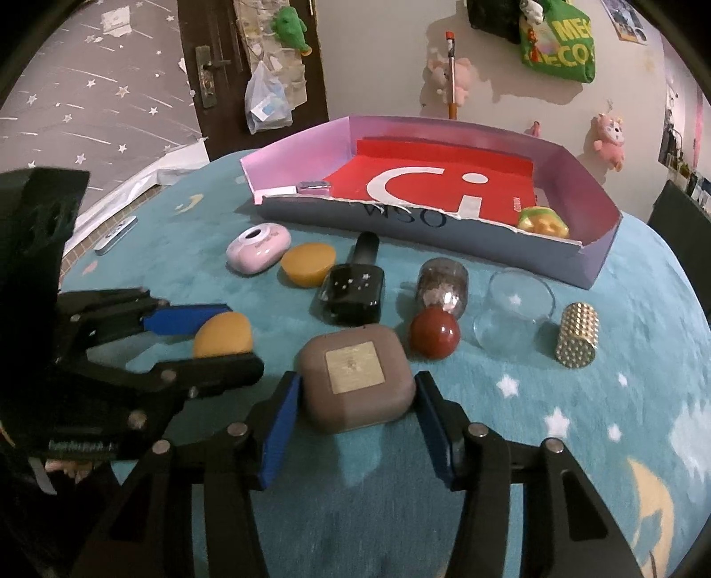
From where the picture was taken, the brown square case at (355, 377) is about 11 centimetres away.
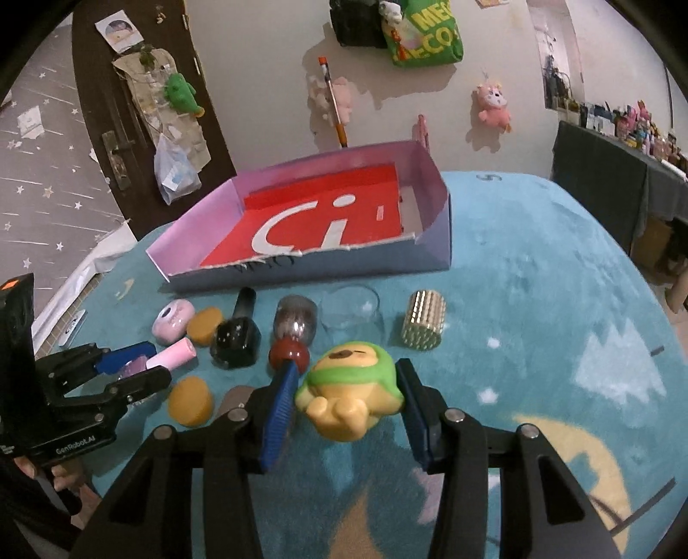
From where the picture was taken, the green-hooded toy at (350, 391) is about 9 centimetres away.
